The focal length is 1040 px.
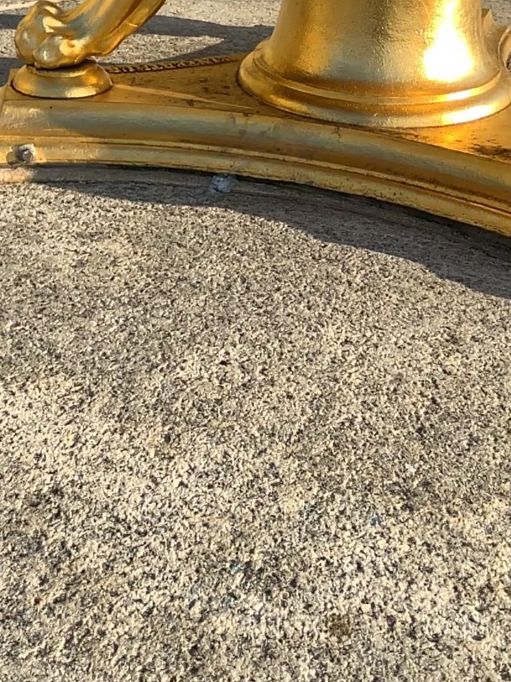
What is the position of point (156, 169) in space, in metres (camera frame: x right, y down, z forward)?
(-0.11, -0.18, 1.10)

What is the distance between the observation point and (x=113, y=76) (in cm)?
115

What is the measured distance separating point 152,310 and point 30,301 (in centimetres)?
11

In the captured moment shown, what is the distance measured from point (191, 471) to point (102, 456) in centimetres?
6

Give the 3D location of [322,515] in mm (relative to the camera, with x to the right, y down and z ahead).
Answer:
(43, 110, 668)

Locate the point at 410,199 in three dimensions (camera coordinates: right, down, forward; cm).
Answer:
(15, -14, 102)

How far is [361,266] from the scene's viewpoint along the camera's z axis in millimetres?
943

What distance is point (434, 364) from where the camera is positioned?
82 cm

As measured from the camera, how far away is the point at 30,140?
1.10 metres

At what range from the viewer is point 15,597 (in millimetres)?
610

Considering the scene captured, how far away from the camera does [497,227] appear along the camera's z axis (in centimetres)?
98

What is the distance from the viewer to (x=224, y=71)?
1.17m

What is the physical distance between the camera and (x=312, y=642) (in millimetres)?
583

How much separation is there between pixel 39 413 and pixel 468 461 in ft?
1.00

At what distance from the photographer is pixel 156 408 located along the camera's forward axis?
29.9 inches

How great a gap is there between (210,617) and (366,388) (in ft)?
0.81
